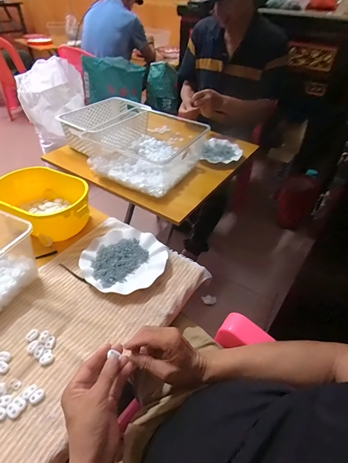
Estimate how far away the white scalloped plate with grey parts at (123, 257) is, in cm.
61.4
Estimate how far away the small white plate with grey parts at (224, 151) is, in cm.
105.3
